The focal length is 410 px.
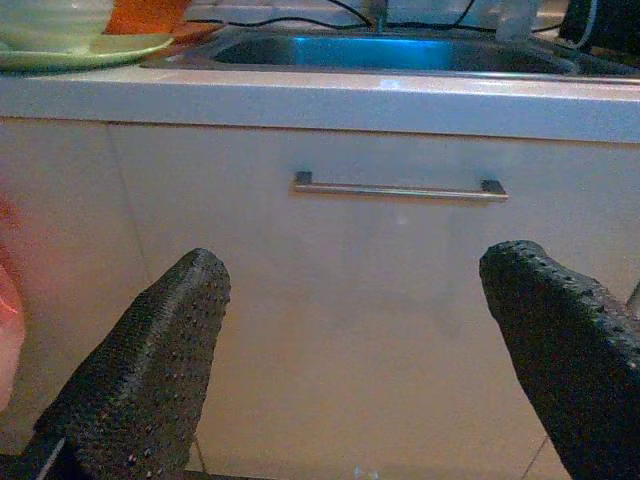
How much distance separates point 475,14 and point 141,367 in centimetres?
88.5

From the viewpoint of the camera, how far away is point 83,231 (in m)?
0.45

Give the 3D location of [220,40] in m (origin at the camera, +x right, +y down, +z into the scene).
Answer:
(-0.158, -0.306, 0.619)

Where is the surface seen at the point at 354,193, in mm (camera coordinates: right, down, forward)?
(29, -43, 381)

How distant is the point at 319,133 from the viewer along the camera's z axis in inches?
14.28

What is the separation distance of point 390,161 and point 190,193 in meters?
0.20

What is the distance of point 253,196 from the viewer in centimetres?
40.5

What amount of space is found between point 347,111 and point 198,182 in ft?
0.54

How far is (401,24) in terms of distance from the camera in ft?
2.53

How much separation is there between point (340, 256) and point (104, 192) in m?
0.26

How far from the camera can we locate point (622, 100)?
33.1cm

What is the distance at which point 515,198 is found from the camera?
1.279 ft

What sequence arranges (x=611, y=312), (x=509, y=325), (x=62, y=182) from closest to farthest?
(x=611, y=312) < (x=509, y=325) < (x=62, y=182)

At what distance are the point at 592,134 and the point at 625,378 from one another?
1.177 feet

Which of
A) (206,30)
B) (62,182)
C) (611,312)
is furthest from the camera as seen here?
(206,30)

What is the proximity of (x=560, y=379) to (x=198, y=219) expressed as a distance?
39.8cm

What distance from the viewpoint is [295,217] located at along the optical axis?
417 mm

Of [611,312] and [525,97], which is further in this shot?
[525,97]

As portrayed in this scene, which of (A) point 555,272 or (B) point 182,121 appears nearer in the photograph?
(A) point 555,272

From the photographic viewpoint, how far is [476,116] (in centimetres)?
34.2

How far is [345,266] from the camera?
1.471 feet

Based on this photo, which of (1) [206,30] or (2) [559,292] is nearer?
(2) [559,292]

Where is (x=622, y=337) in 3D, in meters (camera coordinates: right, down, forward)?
(0.045, 0.015, 0.060)
